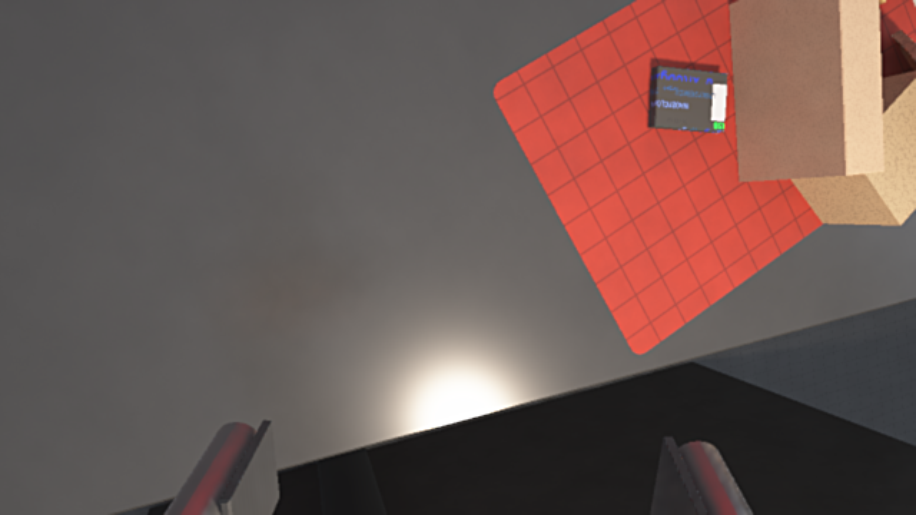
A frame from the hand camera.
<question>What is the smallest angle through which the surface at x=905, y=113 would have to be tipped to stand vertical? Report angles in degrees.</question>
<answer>90</answer>
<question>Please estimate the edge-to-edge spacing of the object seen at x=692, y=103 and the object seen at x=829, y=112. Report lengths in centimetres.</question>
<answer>1.2</answer>
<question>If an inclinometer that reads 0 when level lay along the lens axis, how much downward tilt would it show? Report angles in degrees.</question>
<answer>74</answer>
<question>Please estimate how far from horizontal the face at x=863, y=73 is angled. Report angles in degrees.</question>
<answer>0</answer>
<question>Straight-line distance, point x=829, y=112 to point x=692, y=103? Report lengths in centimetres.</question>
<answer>9.1</answer>
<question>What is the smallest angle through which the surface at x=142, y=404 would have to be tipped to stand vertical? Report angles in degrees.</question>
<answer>90</answer>
